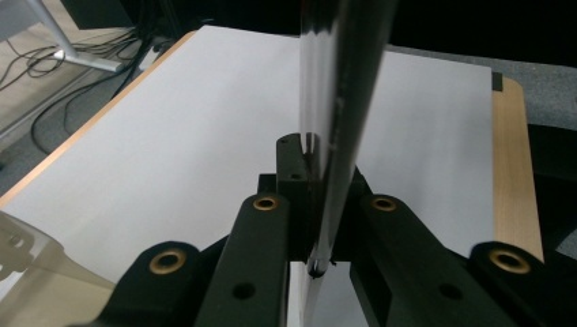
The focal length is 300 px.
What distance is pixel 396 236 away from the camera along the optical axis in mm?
65

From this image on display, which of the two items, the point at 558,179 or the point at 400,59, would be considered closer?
the point at 558,179

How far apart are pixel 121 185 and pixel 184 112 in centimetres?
13.2

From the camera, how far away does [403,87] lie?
42.0cm

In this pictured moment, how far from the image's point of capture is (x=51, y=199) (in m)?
0.338

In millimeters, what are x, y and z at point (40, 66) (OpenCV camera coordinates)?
(-1506, -592, 1776)

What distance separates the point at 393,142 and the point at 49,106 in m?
1.816

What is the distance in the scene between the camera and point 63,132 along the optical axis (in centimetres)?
139.1

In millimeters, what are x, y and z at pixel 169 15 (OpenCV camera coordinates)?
(-604, -750, 1488)

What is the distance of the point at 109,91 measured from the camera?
156.6 cm

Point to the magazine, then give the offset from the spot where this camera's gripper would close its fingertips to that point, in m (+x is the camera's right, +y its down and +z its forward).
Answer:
(340, 123), offset (-0.001, -0.009, -0.060)

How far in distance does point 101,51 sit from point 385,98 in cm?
203.2

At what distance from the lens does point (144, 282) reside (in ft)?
0.178

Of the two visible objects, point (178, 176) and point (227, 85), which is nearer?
point (178, 176)

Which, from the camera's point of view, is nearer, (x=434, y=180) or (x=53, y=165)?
(x=434, y=180)

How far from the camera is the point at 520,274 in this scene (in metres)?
0.056

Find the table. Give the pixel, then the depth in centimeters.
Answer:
(191,136), 38.5 centimeters

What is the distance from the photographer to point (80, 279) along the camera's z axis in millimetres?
275

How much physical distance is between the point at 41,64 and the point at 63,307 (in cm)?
213.0
